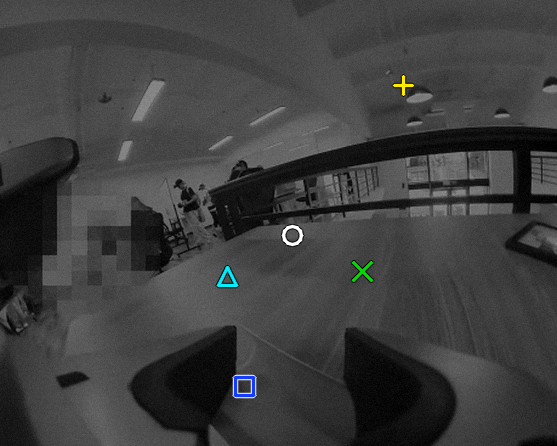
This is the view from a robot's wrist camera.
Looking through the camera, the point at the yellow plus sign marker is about 379.6cm away.
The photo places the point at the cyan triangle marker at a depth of 40.6cm.
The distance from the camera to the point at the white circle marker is 62.9cm.
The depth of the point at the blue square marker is 13.0cm.
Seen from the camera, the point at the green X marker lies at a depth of 29.2cm.
